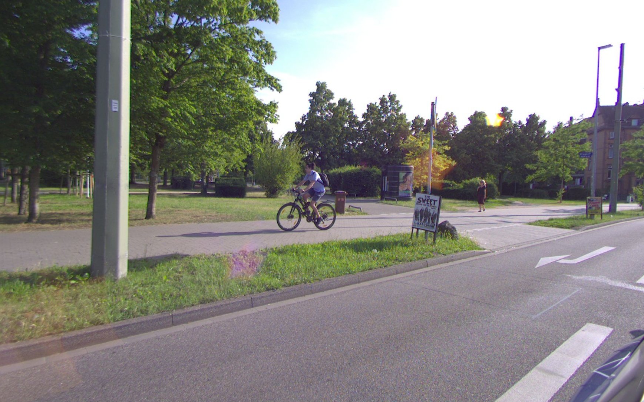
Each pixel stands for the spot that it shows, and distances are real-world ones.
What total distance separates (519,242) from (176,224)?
9.60 metres

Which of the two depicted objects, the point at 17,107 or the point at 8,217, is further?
the point at 8,217

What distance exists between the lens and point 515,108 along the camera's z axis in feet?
186

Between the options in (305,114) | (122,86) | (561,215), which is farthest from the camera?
(305,114)

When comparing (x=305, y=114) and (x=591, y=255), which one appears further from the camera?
(x=305, y=114)

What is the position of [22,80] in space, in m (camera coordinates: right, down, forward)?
(-6.90, -2.66, 8.16)

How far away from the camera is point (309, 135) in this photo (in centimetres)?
4552

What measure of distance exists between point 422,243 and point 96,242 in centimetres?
668

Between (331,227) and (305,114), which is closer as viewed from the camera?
(331,227)

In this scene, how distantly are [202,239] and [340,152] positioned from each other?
139ft

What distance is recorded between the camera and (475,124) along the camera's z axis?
55.6 m

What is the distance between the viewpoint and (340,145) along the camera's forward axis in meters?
51.6

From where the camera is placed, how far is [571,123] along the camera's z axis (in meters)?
37.0

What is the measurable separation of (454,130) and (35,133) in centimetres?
5437

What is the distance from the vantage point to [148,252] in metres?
6.39

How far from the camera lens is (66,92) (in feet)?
25.3

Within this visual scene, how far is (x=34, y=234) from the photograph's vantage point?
7.38m

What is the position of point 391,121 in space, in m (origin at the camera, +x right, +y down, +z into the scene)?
(9.16, -10.15, 48.81)

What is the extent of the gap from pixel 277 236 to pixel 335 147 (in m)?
42.3

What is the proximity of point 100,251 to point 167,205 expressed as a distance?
12309 mm

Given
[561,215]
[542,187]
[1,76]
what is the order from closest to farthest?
[1,76] → [561,215] → [542,187]

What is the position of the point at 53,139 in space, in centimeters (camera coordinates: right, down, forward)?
(-655, -145, 871)

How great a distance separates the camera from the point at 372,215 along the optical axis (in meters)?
14.7
